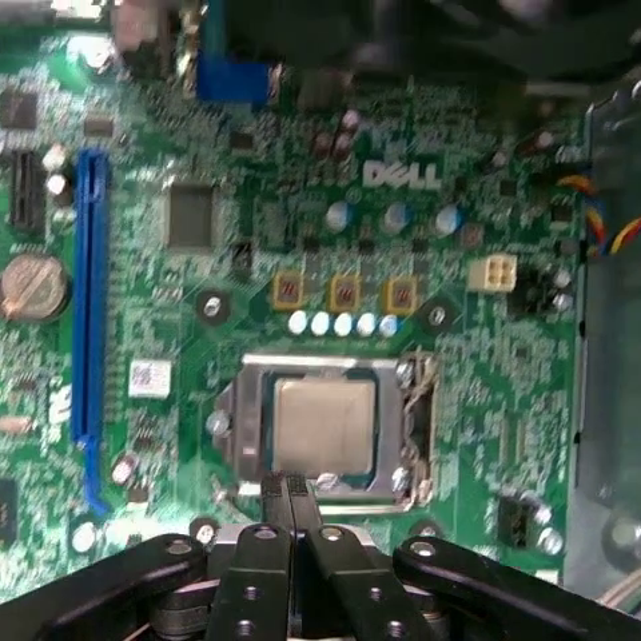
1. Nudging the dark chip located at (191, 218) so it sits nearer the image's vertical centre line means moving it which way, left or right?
right
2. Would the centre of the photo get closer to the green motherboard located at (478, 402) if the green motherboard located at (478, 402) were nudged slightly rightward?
no
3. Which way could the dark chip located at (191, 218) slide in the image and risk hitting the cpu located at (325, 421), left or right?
right
